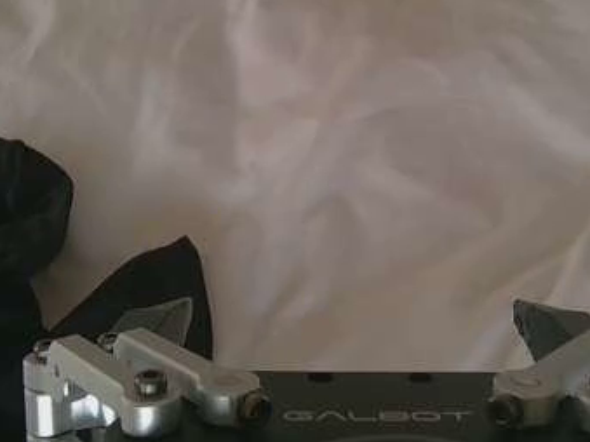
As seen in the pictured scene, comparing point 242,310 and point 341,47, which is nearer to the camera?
point 242,310

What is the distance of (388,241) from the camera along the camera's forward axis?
1.217ft

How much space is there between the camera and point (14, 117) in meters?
0.514

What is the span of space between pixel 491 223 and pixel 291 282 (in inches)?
4.39

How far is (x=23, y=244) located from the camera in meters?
0.366

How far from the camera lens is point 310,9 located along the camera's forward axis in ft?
1.775

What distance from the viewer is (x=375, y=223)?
1.254 ft

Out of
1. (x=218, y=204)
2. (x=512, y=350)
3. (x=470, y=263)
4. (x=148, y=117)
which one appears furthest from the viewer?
(x=148, y=117)

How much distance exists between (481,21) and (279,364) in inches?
12.01

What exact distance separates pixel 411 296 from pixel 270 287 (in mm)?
76

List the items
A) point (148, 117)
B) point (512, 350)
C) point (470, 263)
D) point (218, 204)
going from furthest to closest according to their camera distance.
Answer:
point (148, 117), point (218, 204), point (470, 263), point (512, 350)

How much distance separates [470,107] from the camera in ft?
1.401

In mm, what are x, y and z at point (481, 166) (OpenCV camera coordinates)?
(109, -32, 394)

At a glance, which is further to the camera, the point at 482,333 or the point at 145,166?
the point at 145,166

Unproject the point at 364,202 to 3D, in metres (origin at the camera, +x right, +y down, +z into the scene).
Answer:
(0.040, -0.011, 0.394)

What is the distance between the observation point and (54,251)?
37.6cm

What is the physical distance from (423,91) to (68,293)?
0.827 ft

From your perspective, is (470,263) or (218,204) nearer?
(470,263)

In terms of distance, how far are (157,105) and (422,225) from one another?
0.230 metres

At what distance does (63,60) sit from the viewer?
560mm

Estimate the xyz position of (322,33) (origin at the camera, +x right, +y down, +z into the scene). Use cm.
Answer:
(2.1, -14.4, 51.3)

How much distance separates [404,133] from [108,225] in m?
0.192

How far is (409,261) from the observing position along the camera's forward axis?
35.7cm
